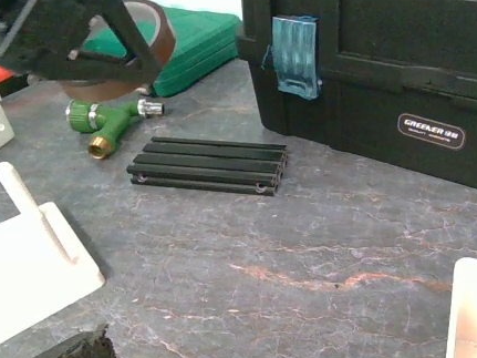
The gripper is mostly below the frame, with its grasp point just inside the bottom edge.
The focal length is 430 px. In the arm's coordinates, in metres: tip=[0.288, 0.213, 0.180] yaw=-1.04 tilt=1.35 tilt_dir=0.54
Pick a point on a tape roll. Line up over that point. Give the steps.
Tape roll: pixel (142, 9)
Going straight down, the gripper lands: below the picture
Offset right in the picture: about -0.118 m
Offset up in the picture: about 0.263 m
Picture right, in the arm's axes = (cos(yaw), sin(yaw)) = (cos(-1.04), sin(-1.04)) = (0.506, -0.862)
Picture up, in the arm's axes = (-sin(yaw), cos(yaw)) = (0.862, 0.506)
Move = offset right * picture right + offset up * picture up = -0.118 * (0.506, -0.862) + 0.263 * (0.862, 0.506) = (0.167, 0.235) m
Target = tip + move = (0.288, 0.213) + (0.167, 0.235) = (0.455, 0.448) m
Distance to move = sqrt(0.167^2 + 0.235^2) = 0.288 m
Lined up before moving (within 0.02 m)? 0.288 >= 0.02, so no
